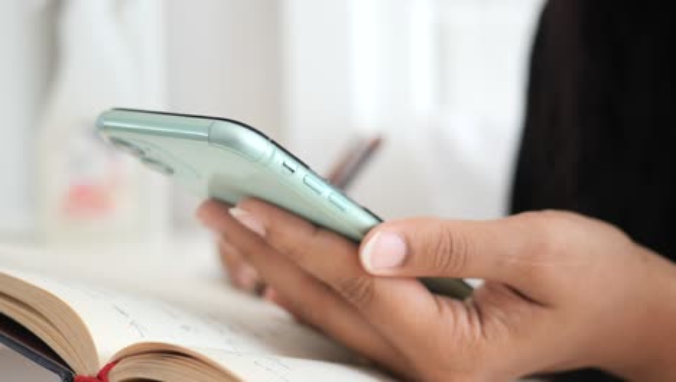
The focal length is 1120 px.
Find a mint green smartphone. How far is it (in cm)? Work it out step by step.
Pixel: (241, 170)
Endpoints: (106, 112), (470, 288)
Span in the image = sqrt((470 - 106)**2 + (288 - 112)**2) = 404 px
True span ~ 14.0 cm
Distance = focal length * true span / span in the image = 1120 * 14.0 / 404 = 38.8 cm
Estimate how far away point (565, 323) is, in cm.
41.9
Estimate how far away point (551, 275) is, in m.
0.411
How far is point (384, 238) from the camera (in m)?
0.396
